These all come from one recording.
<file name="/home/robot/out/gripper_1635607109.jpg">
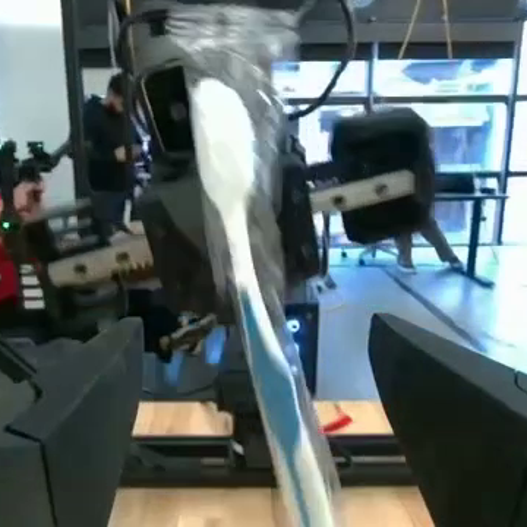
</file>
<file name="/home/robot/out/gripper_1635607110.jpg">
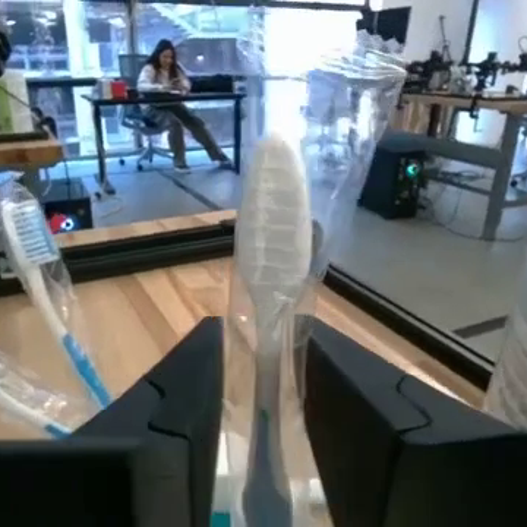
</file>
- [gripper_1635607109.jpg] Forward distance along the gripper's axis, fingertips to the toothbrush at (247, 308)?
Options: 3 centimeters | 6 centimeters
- 3 centimeters
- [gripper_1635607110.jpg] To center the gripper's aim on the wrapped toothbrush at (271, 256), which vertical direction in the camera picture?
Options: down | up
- up
